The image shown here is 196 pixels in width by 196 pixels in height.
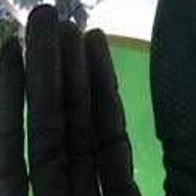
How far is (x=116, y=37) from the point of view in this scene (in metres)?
0.31

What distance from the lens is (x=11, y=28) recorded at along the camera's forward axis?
8.543 ft

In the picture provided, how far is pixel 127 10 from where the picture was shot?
215mm

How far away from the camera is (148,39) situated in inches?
11.55

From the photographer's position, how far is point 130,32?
0.28 metres
